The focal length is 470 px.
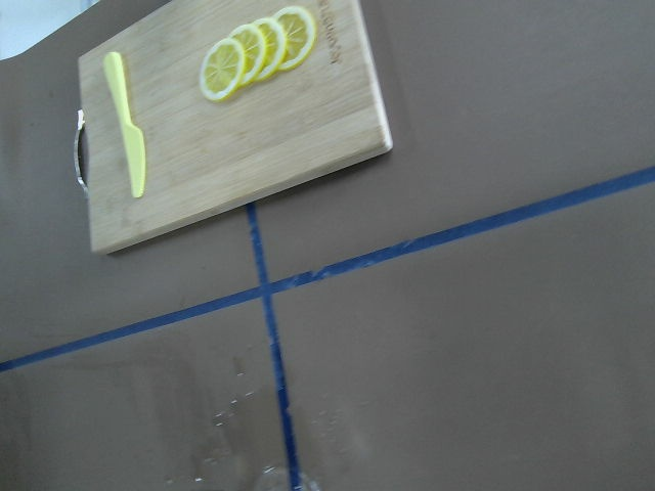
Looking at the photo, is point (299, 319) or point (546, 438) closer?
point (546, 438)

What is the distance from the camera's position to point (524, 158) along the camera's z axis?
0.349 meters

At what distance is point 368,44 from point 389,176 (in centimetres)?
12.2

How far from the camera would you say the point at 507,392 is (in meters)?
0.332

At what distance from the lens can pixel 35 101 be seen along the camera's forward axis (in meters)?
0.598

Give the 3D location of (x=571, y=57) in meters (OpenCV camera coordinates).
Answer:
(0.177, -0.136, 0.344)

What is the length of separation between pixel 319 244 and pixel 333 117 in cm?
10.9

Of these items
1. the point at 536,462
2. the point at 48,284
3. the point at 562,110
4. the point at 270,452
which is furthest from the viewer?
the point at 48,284

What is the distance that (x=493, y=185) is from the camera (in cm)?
35.5

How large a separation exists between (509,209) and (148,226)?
0.334m

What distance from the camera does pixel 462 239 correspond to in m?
0.359

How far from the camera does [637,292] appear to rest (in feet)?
1.013

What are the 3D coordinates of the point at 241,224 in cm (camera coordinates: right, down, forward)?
(-8.2, -1.8, 44.4)

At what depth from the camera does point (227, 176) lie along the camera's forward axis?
43.7 centimetres

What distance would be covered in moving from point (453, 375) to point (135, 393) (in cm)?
31.2

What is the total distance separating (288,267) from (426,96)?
0.185m

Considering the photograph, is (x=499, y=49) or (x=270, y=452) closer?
(x=499, y=49)

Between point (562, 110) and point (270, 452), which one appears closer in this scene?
point (562, 110)

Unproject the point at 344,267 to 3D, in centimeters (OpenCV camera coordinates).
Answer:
(1.3, 2.0, 39.5)

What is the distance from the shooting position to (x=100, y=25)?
22.19 inches

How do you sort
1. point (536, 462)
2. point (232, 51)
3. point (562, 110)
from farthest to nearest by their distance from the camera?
point (232, 51)
point (562, 110)
point (536, 462)

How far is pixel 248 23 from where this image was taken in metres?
0.451

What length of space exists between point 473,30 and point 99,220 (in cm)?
40.4
